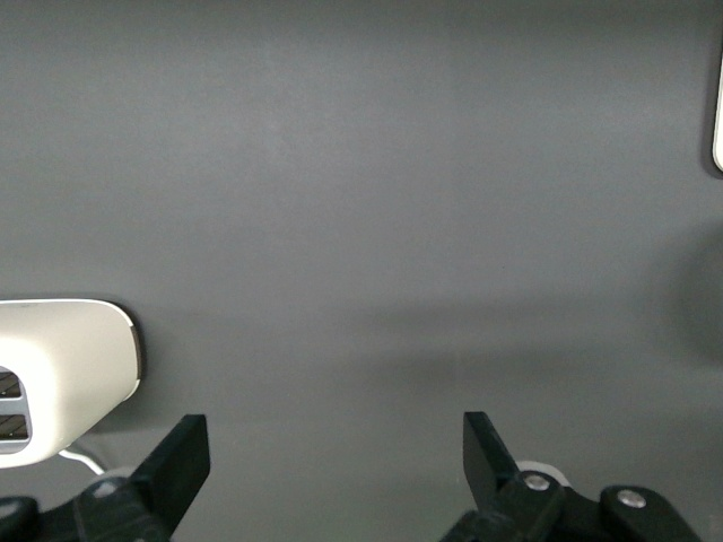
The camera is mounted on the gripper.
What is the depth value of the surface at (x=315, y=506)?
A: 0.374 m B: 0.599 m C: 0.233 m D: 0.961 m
B
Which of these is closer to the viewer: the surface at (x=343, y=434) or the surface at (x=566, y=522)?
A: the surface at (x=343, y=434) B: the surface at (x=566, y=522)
B
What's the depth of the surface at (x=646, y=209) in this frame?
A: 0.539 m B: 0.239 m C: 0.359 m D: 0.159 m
A
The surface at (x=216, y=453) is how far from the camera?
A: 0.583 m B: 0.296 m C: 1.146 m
A
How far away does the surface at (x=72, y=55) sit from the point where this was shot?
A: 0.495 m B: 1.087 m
A
